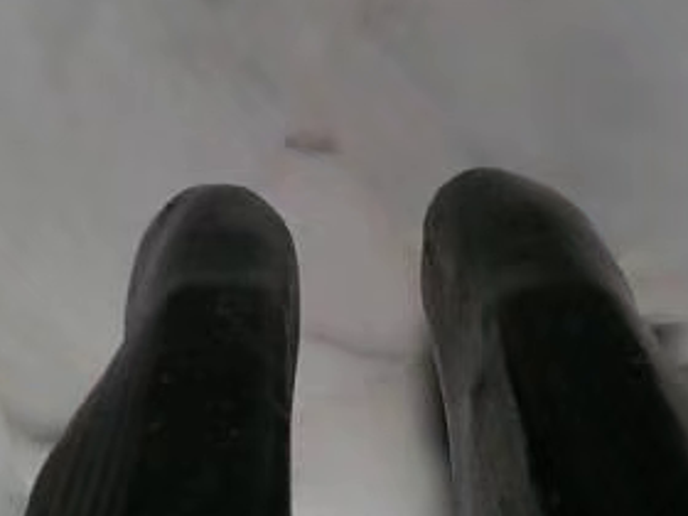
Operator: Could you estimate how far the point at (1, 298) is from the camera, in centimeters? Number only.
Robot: 67.0
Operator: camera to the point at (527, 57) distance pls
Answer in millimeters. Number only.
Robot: 656
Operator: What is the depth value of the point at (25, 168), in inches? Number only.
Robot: 26.3
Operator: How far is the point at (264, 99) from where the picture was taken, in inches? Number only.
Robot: 26.0
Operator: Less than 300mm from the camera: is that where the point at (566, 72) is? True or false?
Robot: false
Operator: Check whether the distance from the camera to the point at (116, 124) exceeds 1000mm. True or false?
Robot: false
